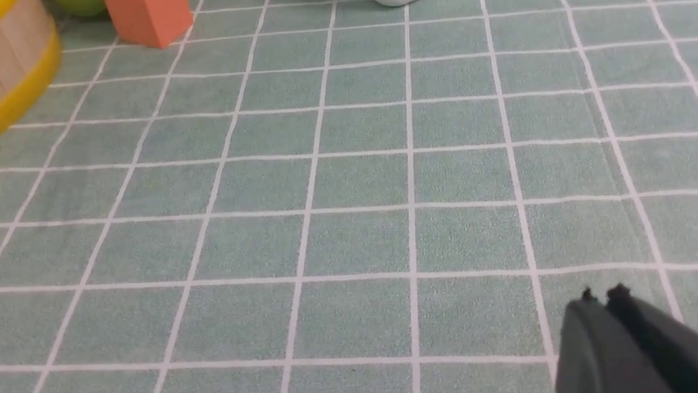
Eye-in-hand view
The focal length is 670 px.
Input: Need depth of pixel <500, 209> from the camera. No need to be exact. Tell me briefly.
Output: In camera coordinates, pixel <500, 209> has a depth of 295 mm.
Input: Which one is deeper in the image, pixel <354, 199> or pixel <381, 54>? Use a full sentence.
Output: Of the two, pixel <381, 54> and pixel <354, 199>, the farther is pixel <381, 54>.
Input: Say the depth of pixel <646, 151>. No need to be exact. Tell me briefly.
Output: Pixel <646, 151> is at a depth of 311 mm.
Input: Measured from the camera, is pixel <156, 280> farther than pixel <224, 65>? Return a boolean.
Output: False
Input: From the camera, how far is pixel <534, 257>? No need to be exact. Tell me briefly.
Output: The photo places pixel <534, 257> at a depth of 274 mm.
